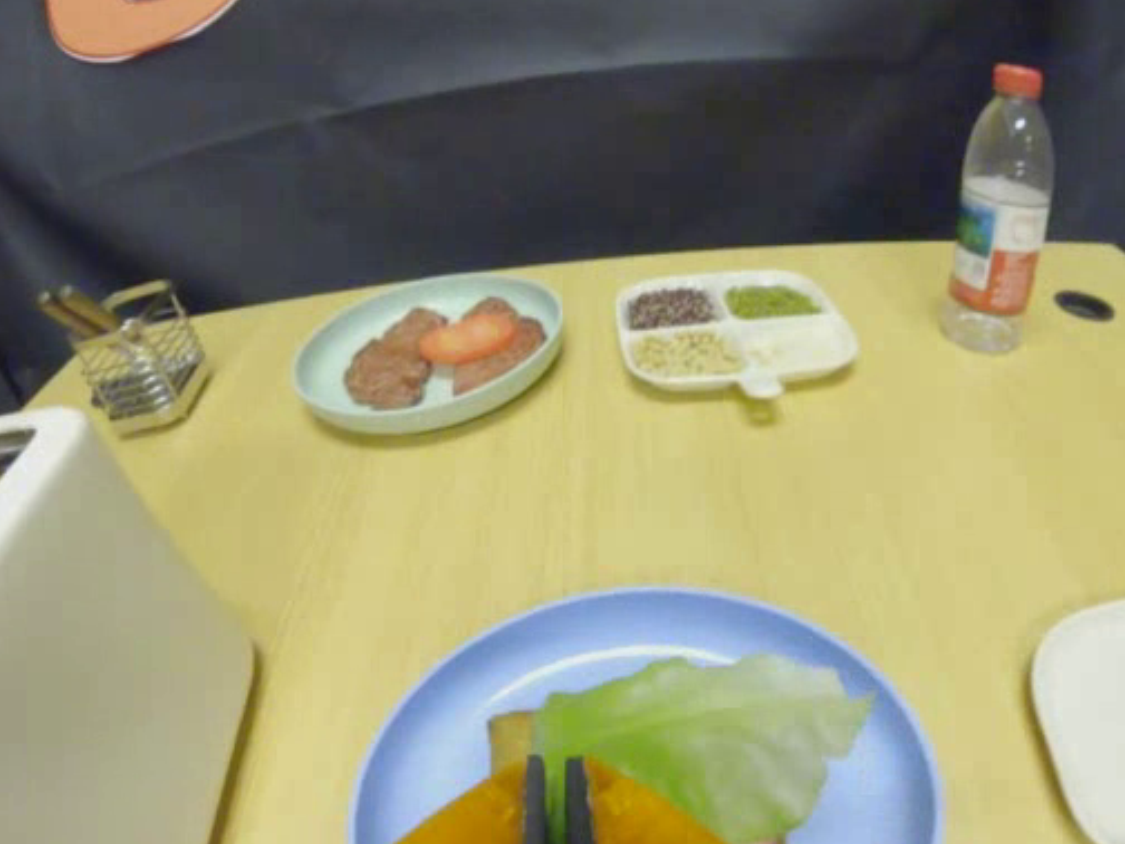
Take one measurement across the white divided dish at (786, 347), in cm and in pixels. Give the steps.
Physical size ≈ 17.3 cm
Edge pixels: (617, 334), (853, 334)
Apparent size = 853 - 617 = 236 px
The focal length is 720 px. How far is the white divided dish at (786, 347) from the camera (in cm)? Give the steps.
Depth = focal length × physical size / apparent size = 720 × 17.3 / 236 = 52.8 cm
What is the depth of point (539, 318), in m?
0.548
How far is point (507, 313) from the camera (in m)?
0.554
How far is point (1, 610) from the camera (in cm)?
15.4
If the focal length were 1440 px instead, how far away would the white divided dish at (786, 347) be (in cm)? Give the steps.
Depth = focal length × physical size / apparent size = 1440 × 17.3 / 236 = 105.6 cm
